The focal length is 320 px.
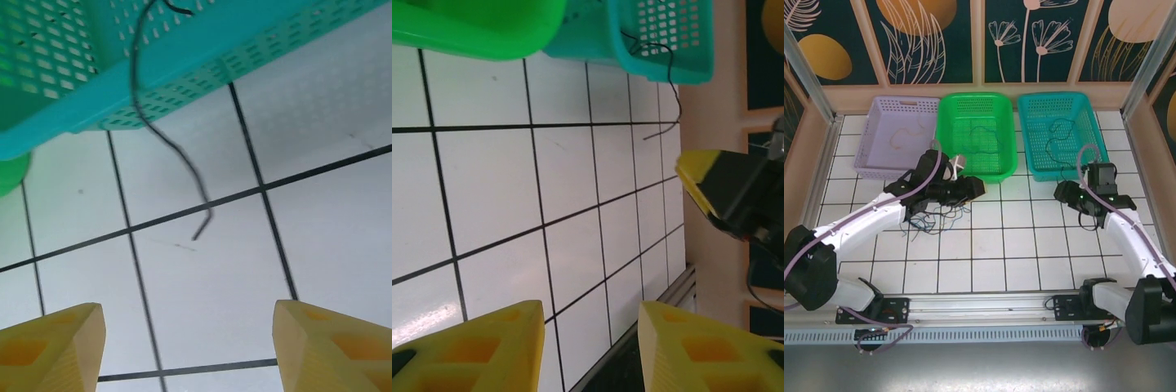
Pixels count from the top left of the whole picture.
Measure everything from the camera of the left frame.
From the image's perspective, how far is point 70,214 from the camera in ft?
0.839

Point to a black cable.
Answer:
(165, 141)

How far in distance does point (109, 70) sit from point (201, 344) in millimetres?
171

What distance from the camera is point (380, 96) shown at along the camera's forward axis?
0.179m

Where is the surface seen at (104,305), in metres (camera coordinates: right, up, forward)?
(-0.069, -0.081, 0.237)

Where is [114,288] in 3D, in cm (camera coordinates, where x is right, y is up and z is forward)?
(-6.0, -6.8, 23.4)

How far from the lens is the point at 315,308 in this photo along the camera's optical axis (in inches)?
3.27

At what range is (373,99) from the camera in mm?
180

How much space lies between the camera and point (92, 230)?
0.246m

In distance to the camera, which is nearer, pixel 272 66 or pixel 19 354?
pixel 19 354

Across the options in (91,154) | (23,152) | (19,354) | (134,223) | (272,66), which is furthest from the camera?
(91,154)

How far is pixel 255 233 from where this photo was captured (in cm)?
19.9

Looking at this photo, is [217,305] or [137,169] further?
[137,169]

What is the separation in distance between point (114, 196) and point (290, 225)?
0.127 meters

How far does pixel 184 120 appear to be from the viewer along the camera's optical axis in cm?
22.3

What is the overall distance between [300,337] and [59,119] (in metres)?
0.113

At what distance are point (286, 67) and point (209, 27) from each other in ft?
0.361

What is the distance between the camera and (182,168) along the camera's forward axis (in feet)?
0.725
